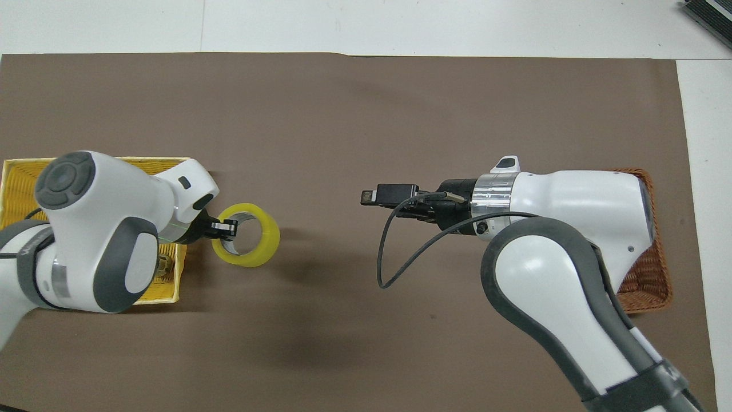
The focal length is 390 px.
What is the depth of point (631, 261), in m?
0.397
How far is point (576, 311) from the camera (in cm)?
31.8
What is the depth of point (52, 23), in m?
0.945
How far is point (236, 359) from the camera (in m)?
0.830
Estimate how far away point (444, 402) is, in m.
0.824
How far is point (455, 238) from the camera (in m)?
0.876
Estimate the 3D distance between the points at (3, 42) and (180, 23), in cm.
42.6
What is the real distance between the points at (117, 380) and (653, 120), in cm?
132.2
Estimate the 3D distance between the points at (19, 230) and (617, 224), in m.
0.657
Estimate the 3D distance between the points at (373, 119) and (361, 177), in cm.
13.9
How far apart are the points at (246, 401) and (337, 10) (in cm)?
91.0
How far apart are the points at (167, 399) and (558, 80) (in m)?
1.119
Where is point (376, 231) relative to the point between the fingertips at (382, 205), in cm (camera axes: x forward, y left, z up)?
26.0, 0.3, -5.9
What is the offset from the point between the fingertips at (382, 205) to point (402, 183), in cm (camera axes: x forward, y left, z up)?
26.8, -5.7, 5.0
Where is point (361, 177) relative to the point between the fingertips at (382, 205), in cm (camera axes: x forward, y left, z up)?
27.1, 3.6, 6.5
